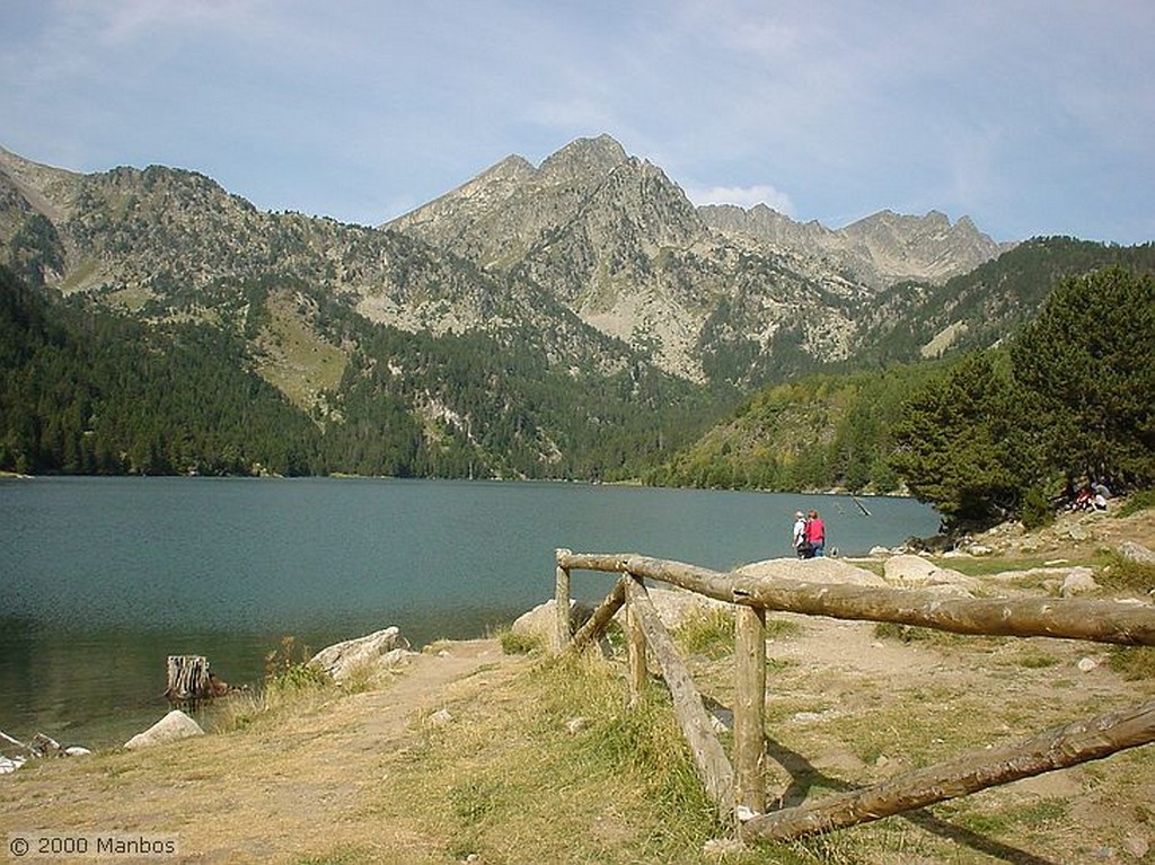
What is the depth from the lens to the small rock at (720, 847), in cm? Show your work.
Edge pixels: (702, 850), (742, 848)
Actual size parallel to the image plane ≈ 26.1 cm
Apparent size = √((742 − 702)² + (850 − 848)²) = 40 px
Focal length ≈ 840 px
Distance from the camera = focal length × actual size ÷ apparent size = 840 × 26.1 ÷ 40 = 548.1 cm
